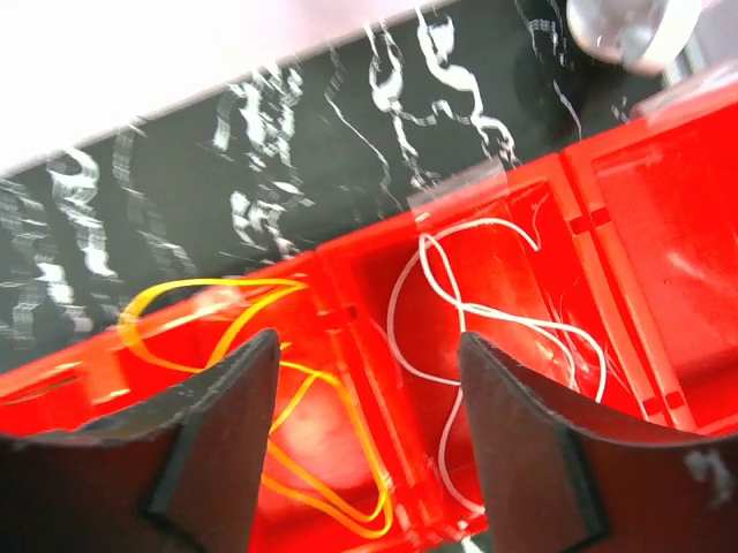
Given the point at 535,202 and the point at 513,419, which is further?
the point at 535,202

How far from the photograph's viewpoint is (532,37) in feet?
0.919

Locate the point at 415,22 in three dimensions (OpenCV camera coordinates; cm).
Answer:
(2.7, -16.5, 28.5)

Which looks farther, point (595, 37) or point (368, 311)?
point (595, 37)

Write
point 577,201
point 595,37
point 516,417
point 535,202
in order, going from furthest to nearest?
point 595,37 → point 535,202 → point 577,201 → point 516,417

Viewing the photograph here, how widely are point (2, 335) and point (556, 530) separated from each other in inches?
14.58

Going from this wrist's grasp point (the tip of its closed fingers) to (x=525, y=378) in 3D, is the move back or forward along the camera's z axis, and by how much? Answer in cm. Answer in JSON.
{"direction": "back", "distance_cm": 5.0}

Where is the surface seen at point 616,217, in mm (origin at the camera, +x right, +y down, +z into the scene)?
(150, -40, 276)

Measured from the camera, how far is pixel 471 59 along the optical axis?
283 mm

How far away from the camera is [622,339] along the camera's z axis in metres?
0.204

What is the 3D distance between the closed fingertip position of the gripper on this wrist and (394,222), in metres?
0.077

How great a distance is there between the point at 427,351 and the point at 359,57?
0.193 m

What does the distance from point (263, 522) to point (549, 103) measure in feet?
1.063

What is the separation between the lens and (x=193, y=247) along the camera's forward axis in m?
0.298

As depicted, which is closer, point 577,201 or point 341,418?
point 577,201

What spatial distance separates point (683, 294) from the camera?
0.275 meters

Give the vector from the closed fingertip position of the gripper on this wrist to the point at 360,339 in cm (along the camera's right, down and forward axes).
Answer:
(-0.4, 0.8, 6.3)

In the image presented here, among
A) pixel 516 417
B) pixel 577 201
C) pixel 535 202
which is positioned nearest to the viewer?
pixel 516 417

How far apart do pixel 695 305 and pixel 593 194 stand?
0.135m

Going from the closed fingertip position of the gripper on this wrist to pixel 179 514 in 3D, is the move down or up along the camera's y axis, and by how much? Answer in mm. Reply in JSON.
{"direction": "down", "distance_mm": 18}

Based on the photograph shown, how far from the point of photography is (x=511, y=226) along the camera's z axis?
280 mm

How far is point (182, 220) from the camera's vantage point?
0.978ft

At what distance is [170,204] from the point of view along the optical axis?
0.298 meters

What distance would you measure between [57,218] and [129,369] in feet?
0.495

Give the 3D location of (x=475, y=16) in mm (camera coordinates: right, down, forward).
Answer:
(64, -167, 282)

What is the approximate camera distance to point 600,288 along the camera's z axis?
0.204 m

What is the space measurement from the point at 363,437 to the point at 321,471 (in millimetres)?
95
